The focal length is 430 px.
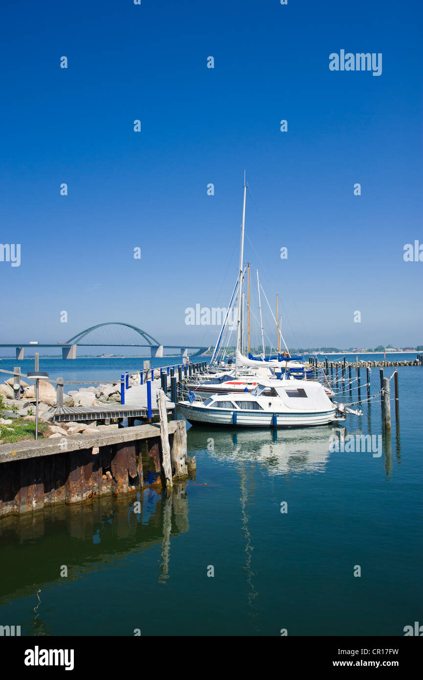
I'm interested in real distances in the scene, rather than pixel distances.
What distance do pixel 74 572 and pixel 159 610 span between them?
284 cm

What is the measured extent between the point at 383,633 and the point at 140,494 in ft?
31.2

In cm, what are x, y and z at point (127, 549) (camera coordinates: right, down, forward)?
(-225, 562, 1155)

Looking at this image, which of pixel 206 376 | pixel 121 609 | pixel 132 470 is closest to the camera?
pixel 121 609

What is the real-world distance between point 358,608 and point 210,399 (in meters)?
20.2

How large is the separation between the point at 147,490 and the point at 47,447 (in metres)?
4.94

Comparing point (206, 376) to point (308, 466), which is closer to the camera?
point (308, 466)

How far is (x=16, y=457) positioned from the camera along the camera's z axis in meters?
11.8

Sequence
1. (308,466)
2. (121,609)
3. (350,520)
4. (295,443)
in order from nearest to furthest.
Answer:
1. (121,609)
2. (350,520)
3. (308,466)
4. (295,443)

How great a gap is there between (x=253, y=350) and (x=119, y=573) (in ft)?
222

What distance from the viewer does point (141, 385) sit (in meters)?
35.7

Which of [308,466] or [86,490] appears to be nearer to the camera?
[86,490]

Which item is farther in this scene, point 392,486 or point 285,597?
point 392,486

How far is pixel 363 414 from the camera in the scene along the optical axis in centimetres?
3434

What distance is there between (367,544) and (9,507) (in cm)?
1018

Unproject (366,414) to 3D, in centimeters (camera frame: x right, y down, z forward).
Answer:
(1232, 591, 3422)

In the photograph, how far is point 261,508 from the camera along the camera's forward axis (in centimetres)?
1420

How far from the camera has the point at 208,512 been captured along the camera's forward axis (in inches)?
549

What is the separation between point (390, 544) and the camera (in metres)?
11.4

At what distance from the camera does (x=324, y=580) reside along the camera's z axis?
9586 mm

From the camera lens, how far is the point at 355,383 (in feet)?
189

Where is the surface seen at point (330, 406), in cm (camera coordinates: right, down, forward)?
(801, 448, 2883)

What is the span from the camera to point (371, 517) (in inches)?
521
